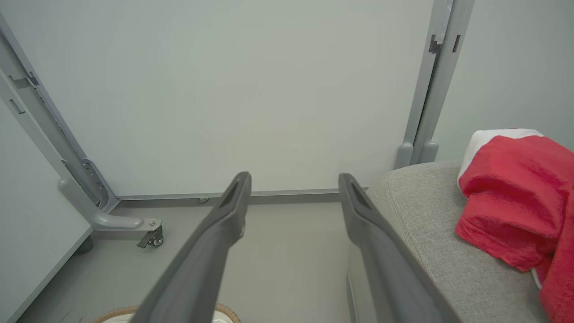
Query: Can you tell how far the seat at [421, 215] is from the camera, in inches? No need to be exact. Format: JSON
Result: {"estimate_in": 11}
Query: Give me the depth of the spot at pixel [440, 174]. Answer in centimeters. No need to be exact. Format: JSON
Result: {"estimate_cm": 31}
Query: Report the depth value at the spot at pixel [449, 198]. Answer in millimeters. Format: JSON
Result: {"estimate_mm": 271}
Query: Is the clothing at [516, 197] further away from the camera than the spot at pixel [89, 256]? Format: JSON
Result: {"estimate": false}
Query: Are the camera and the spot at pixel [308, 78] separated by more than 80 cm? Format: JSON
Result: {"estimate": false}
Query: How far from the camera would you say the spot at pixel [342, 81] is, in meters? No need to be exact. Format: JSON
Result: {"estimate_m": 0.52}
